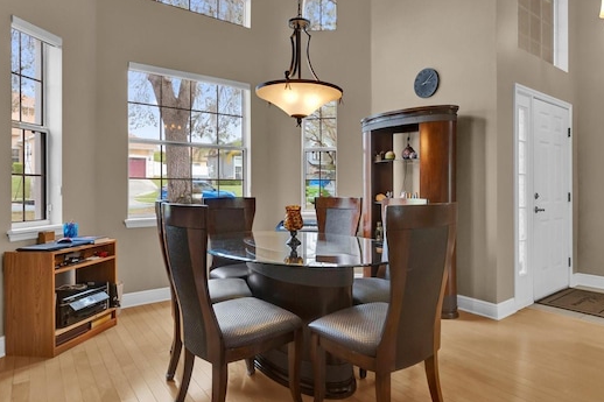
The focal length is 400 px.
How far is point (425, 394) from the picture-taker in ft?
7.59

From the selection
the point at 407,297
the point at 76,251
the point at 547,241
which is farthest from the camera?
the point at 547,241

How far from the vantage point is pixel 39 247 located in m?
3.05

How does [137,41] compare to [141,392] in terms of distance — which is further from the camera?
[137,41]

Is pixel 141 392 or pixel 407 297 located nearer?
pixel 407 297

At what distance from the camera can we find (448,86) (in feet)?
12.6

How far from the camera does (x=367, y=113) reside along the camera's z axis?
489cm

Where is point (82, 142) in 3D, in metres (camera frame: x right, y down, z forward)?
(-1.98, -0.53, 3.76)

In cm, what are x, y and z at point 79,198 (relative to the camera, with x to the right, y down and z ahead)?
(-198, -3, 375)

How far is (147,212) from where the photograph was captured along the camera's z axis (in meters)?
4.37

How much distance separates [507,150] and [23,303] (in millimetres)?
4104

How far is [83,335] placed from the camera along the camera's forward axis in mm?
3270

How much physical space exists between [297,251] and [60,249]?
1835 millimetres

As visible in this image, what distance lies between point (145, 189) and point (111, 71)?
1.21 meters

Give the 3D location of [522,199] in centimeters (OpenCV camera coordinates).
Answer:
(218, -1, 380)

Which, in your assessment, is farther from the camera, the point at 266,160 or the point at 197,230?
the point at 266,160

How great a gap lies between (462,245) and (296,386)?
226 cm

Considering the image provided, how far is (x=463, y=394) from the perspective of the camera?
2.29 m

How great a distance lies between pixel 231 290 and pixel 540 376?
2036 millimetres

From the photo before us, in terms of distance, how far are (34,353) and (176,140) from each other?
2377 millimetres

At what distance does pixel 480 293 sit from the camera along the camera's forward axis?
362 cm

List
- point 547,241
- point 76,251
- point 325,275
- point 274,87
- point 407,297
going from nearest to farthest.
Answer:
point 407,297 → point 325,275 → point 274,87 → point 76,251 → point 547,241

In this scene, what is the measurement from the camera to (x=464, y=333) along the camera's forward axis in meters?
3.20
